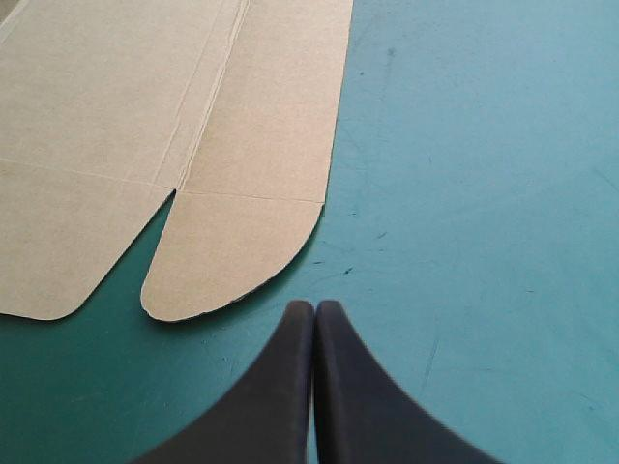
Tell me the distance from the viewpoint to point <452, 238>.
295 mm.
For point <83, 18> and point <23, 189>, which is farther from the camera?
Point <83, 18>.
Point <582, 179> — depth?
320 mm.
